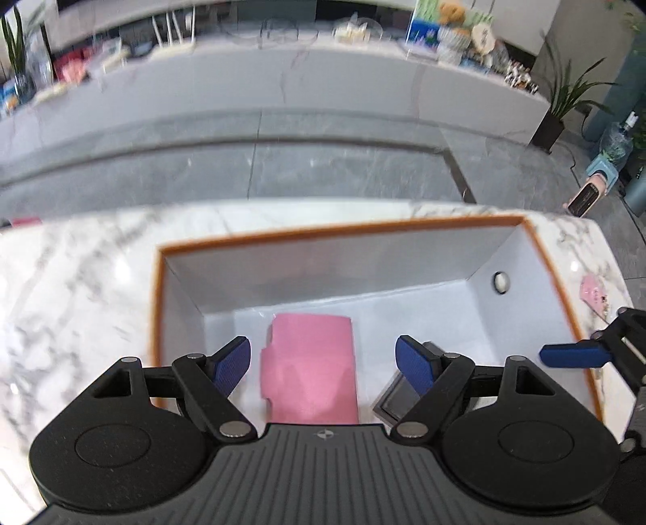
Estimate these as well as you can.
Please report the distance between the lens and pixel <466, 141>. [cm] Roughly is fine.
108 cm
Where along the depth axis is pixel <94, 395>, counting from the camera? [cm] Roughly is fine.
6 cm
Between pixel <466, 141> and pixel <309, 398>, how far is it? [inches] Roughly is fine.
49 in
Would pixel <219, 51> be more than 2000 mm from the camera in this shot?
no
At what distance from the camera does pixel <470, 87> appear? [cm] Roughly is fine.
95 cm
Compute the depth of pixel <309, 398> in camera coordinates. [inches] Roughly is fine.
8 in
